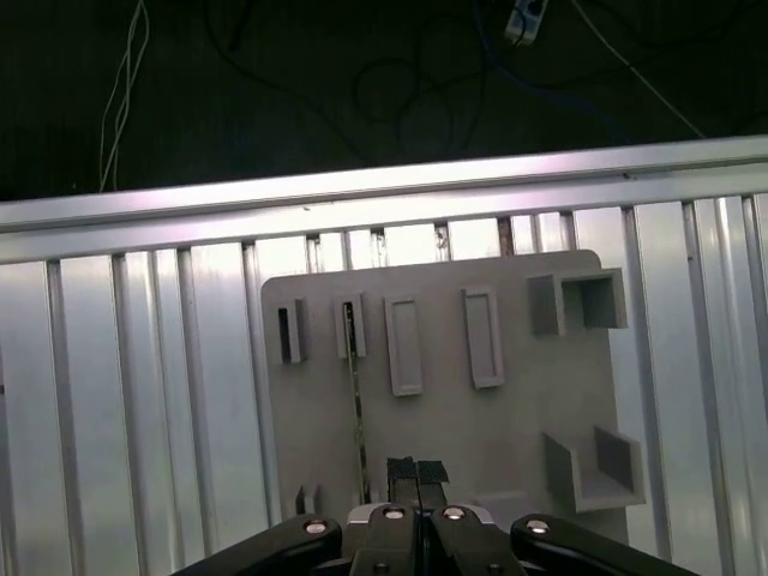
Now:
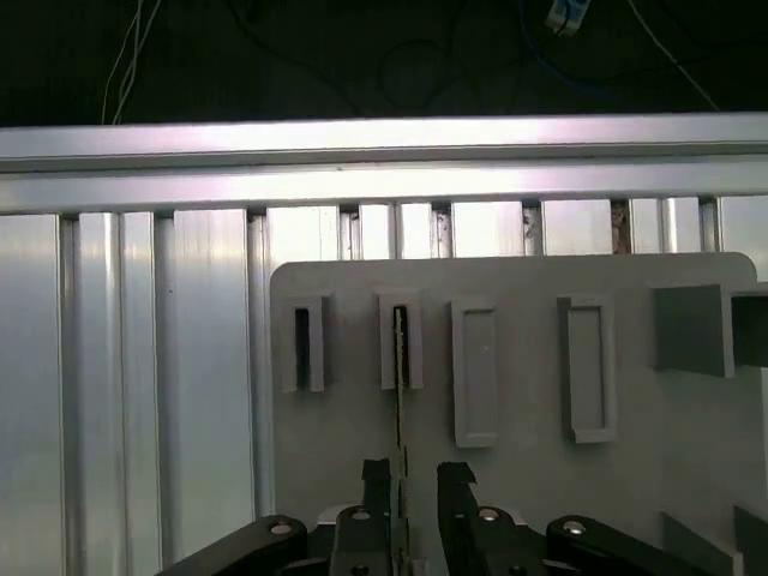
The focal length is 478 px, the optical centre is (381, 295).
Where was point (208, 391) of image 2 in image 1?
[222, 370]
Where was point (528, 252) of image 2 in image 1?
[443, 257]
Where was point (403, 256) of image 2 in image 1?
[352, 267]
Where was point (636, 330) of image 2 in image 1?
[517, 308]
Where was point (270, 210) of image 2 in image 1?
[257, 242]
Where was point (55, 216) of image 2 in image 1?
[108, 256]
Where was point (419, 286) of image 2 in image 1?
[363, 287]
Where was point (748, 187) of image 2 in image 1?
[594, 202]
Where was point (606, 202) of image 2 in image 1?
[494, 220]
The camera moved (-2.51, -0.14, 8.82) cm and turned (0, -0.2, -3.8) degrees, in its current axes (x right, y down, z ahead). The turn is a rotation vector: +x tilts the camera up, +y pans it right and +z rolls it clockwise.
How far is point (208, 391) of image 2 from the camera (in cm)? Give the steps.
Match in image 1: (222, 370)
Lens distortion: small
With the camera's turn undone = (222, 370) rotated by (0, 0.2, 3.8) degrees = (219, 359)
Shift in y = 359 - 391 = -32 px
Pixels from centre = 359 - 295 = 64 px
Depth = (focal length * move down - pixels from centre * move ahead) / shift = (478 * (-0.14) - 64 * 8.82) / (-32) = (-66.92 - 564.48) / (-32) = -631.4 / (-32) = 19.7 cm
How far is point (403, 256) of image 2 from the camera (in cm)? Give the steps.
Match in image 1: (352, 267)
Lens distortion: small
With the camera's turn undone = (352, 267) rotated by (0, 0.2, 3.8) degrees = (356, 265)
Shift in x = 356 - 403 = -47 px
Pixels from centre = 356 - 381 = -25 px
Depth = (focal length * move right - pixels from centre * move ahead) / shift = (478 * (-2.51) - (-25) * 8.82) / (-47) = (-1199.78 - (-220.5)) / (-47) = -979.28 / (-47) = 20.8 cm
